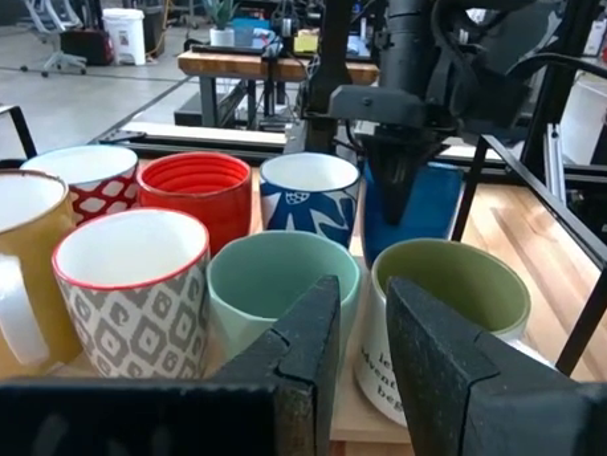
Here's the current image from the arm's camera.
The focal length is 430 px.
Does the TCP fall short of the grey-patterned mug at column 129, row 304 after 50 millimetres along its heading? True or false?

true

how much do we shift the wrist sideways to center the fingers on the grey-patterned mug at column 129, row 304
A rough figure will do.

4 inches left

